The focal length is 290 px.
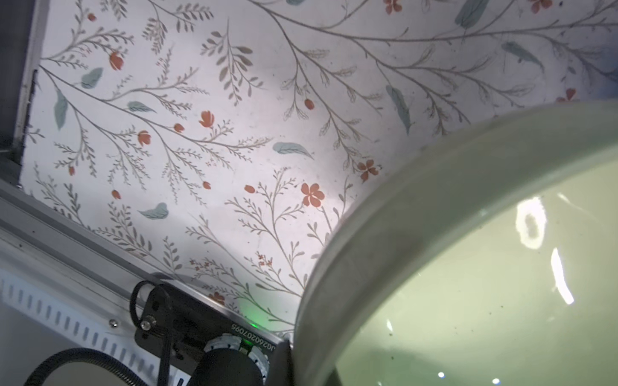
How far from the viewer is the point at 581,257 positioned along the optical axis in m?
0.12

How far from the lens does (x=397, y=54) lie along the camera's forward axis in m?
0.20

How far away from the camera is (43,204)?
0.26 m

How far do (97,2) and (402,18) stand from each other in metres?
0.22

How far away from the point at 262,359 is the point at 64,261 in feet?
0.70

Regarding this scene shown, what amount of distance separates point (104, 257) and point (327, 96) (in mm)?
247

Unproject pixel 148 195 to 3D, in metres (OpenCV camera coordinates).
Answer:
(-0.139, 0.002, 0.244)

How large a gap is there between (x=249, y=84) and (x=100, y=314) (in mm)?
261

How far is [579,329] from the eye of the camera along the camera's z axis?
5.10 inches

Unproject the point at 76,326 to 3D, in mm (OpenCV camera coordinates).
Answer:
(-240, 129, 289)

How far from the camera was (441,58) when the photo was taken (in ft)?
0.64

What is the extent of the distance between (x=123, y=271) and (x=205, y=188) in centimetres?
12.1

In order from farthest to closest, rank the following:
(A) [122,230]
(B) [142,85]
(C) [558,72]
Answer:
1. (A) [122,230]
2. (B) [142,85]
3. (C) [558,72]

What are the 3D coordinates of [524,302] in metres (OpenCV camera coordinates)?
(0.099, 0.047, 0.135)

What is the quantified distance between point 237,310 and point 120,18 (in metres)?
0.24

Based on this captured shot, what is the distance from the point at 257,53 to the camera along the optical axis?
0.21 meters

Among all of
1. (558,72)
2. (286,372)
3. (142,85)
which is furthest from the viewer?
(142,85)

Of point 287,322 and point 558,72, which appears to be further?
point 287,322

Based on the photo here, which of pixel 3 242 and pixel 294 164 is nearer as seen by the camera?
pixel 294 164

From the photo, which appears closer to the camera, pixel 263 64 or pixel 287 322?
pixel 263 64

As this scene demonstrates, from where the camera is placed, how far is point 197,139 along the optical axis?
0.23 m

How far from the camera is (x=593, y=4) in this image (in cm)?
17.8

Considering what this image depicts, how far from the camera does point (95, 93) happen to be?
0.744 ft
